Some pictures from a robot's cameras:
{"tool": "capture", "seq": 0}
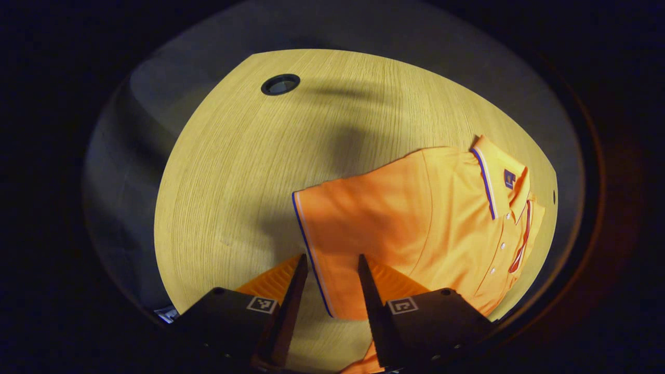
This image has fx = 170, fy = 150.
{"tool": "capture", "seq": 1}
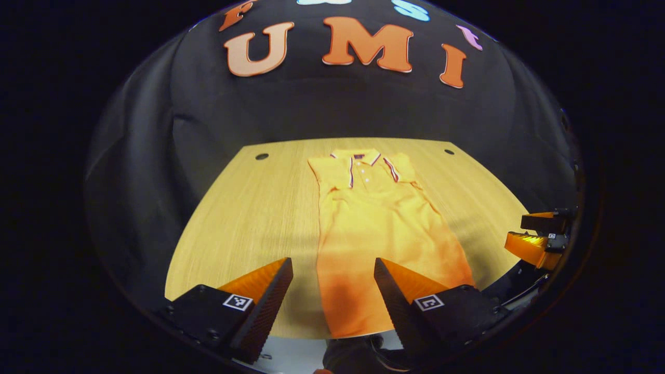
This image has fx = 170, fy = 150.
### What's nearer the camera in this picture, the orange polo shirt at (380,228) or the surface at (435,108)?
the orange polo shirt at (380,228)

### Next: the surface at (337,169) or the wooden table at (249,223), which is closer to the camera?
the wooden table at (249,223)

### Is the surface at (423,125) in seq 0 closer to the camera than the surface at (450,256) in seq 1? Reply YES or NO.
YES

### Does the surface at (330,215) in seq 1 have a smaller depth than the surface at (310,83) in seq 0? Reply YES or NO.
NO

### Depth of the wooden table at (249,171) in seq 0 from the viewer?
16.1 centimetres

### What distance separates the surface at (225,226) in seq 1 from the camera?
33.7 centimetres

